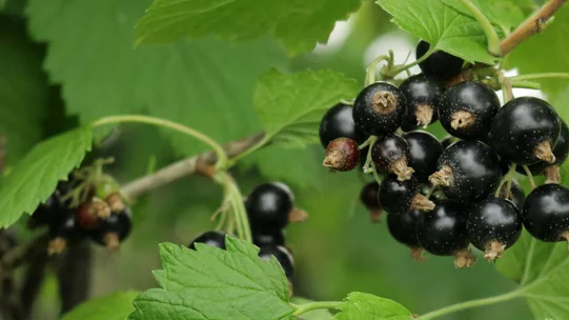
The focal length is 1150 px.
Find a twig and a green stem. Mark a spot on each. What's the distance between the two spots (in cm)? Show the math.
Twig: pixel (187, 167), depth ~ 23.8 cm
Green stem: pixel (171, 126), depth ~ 23.8 cm
Offset across the image ~ 0.9 cm
Depth offset = 23.8 - 23.8 = 0.0 cm
Straight-line distance = sqrt(offset across the image**2 + depth offset**2) = sqrt(0.9**2 + 0.0**2) = 0.9 cm
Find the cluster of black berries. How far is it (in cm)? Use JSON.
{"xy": [454, 164], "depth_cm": 18.9}
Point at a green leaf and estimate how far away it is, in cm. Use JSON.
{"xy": [435, 23], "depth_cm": 20.4}
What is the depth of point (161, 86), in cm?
27.8
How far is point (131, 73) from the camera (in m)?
0.275
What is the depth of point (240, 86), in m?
0.292
